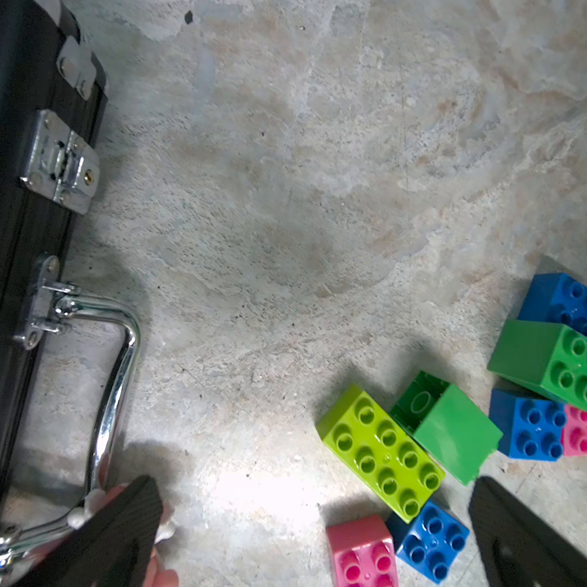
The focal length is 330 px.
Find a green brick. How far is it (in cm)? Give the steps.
Position in the image: (543, 355)
Opposite edges: (538, 392), (566, 326)
Size in pixels = √((566 − 538)² + (392 − 326)²) = 72 px
Physical size ≈ 3.4 cm
Distance = focal length × physical size / size in pixels = 330 × 3.4 / 72 = 15.6 cm
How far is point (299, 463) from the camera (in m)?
0.178
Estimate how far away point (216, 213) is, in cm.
17.0
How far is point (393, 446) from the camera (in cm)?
16.3
